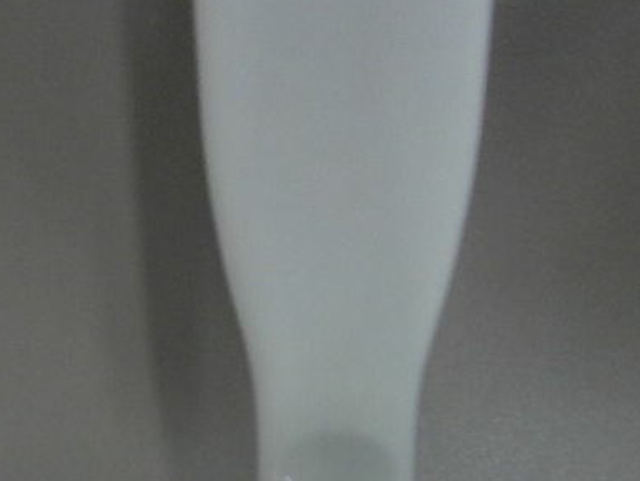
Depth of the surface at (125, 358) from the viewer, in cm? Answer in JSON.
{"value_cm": 21.1}

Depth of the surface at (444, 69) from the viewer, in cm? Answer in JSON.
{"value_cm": 12.6}

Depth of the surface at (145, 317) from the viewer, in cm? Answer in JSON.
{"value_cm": 20.8}

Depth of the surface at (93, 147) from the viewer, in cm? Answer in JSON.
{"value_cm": 19.7}

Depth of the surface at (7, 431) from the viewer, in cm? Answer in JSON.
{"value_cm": 21.4}

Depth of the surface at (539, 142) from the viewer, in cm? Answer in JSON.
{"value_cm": 20.4}

